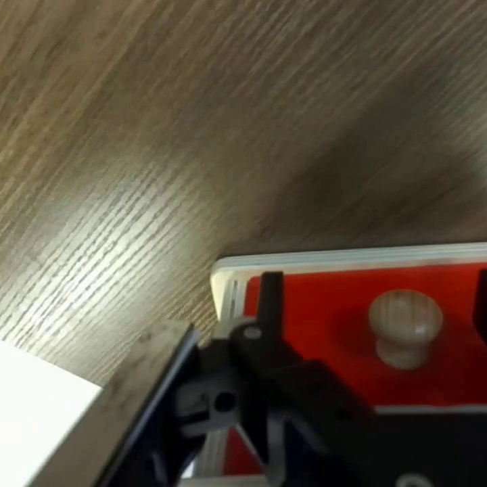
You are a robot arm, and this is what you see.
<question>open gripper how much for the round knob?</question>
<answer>about 0.9 in</answer>
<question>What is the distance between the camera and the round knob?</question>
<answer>about 6.8 in</answer>
